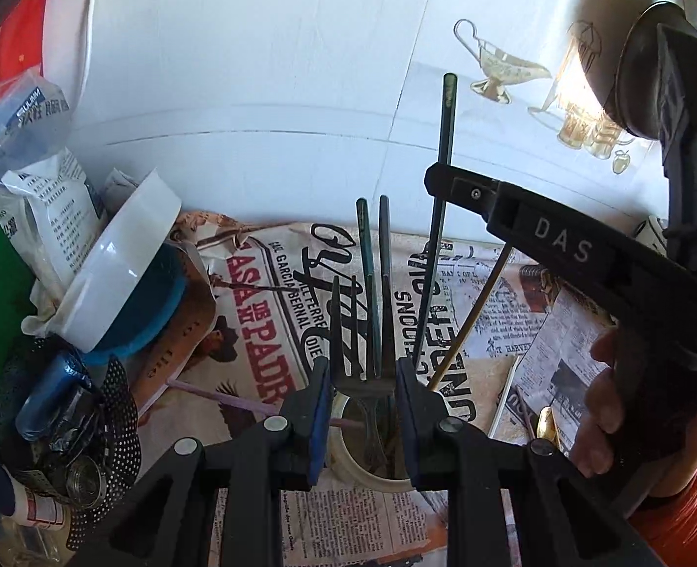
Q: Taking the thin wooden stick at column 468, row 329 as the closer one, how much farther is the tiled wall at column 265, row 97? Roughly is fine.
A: around 6cm
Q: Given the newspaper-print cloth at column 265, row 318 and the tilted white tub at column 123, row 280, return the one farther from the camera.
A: the newspaper-print cloth
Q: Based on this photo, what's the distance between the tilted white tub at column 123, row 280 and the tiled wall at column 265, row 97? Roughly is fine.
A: around 21cm
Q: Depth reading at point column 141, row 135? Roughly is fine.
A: around 24cm
